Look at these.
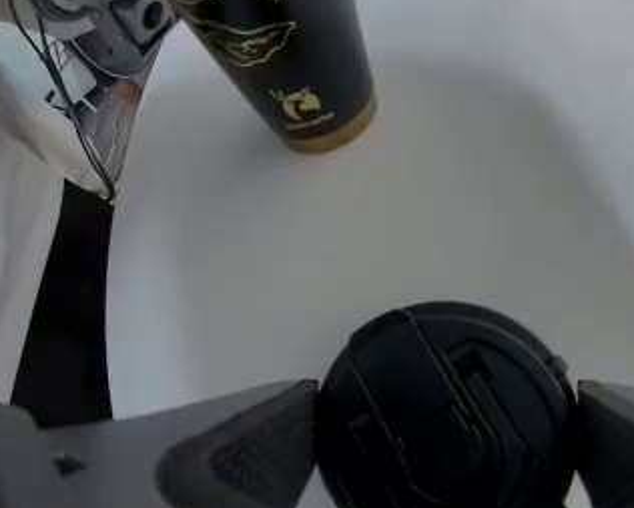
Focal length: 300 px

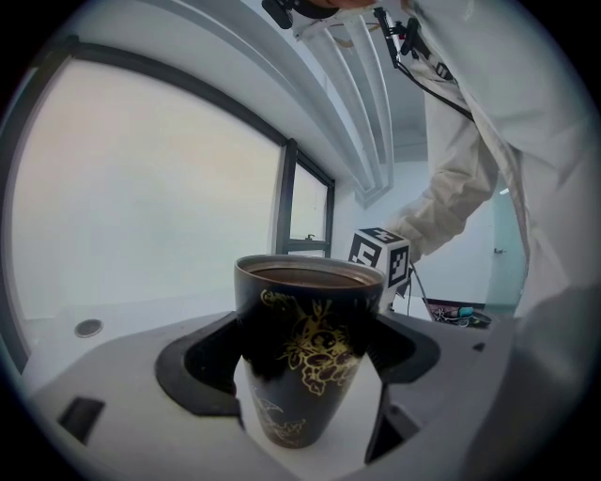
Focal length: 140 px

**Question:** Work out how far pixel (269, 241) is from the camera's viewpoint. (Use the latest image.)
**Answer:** About 105.2 centimetres.

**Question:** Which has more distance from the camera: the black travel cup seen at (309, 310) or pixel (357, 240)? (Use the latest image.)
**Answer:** Pixel (357, 240).

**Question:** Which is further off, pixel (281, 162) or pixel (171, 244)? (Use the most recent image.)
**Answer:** Pixel (281, 162).

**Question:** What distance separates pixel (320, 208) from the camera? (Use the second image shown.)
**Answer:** About 166.7 centimetres.

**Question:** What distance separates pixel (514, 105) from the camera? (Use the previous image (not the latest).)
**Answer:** About 13.9 centimetres.

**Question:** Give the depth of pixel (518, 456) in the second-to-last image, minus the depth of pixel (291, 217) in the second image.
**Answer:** -116.1 centimetres.

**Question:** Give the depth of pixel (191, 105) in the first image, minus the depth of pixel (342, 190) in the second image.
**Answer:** -154.4 centimetres.

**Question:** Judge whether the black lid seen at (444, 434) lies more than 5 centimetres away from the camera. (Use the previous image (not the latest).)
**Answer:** Yes.

